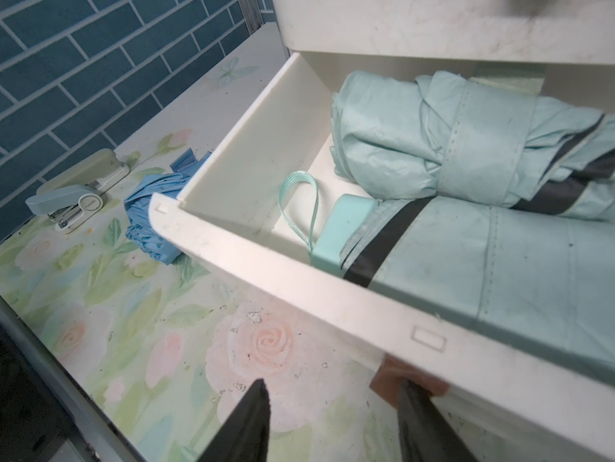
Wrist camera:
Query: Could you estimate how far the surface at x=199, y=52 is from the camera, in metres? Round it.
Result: Estimated at 0.64 m.
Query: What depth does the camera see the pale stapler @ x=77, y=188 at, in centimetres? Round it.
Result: Somewhere near 38 cm.
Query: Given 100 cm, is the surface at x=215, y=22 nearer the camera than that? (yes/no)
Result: yes
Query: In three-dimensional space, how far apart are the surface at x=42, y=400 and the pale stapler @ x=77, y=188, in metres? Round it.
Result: Somewhere around 0.25 m.
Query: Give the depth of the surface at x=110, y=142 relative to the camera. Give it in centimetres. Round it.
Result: The depth is 55 cm.
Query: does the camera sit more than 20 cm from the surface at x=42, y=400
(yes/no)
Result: yes
